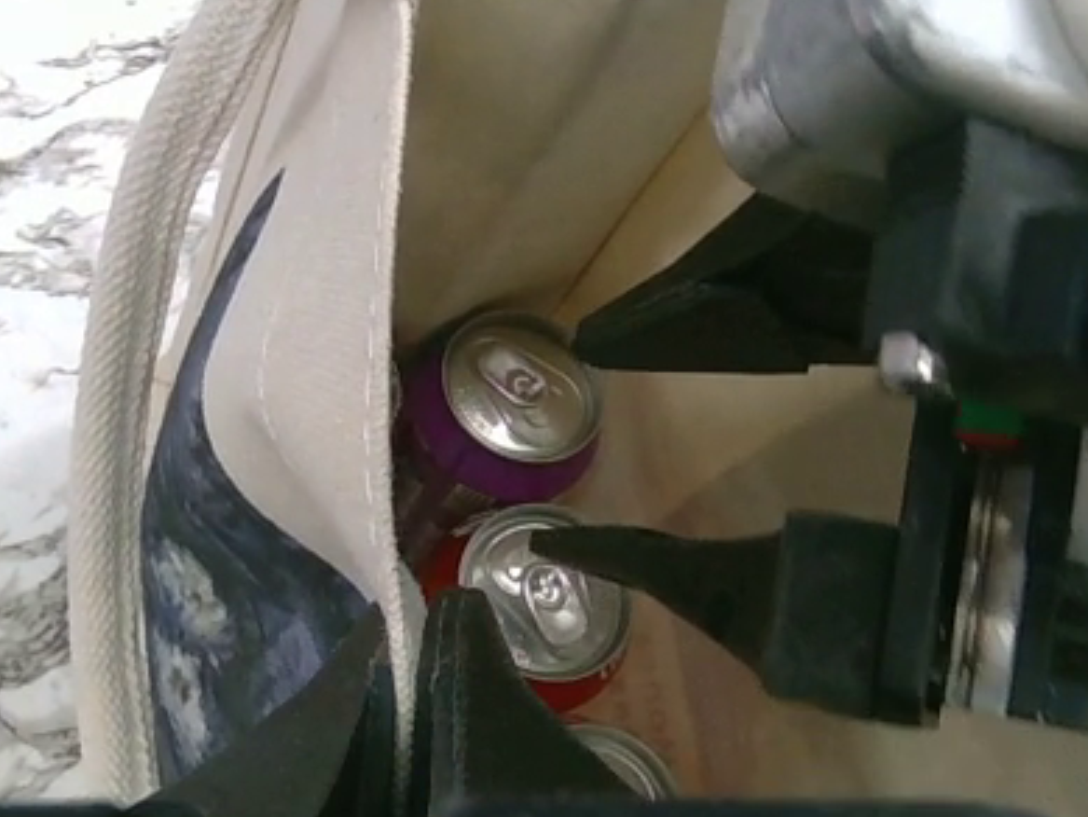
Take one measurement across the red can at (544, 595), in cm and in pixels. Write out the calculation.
Real size ≈ 5.9 cm
Endpoints: (469, 527), (620, 664)
Size in the image = √((620 - 469)² + (664 - 527)²) = 204 px
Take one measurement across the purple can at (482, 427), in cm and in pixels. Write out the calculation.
Real size ≈ 5.4 cm
Endpoints: (444, 343), (515, 501)
Size in the image = √((515 - 444)² + (501 - 343)²) = 173 px
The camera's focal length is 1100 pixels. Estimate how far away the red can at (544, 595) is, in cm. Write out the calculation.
Distance from the camera = focal length × real size / size in the image = 1100 × 5.9 / 204 = 31.8 cm
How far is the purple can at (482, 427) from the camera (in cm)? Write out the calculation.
Distance from the camera = focal length × real size / size in the image = 1100 × 5.4 / 173 = 34.3 cm
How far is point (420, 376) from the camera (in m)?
0.34
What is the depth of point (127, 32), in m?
0.50
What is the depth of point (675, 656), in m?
0.34
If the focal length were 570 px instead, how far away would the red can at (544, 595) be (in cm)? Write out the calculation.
Distance from the camera = focal length × real size / size in the image = 570 × 5.9 / 204 = 16.5 cm
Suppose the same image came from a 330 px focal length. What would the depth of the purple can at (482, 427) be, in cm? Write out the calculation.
Distance from the camera = focal length × real size / size in the image = 330 × 5.4 / 173 = 10.3 cm
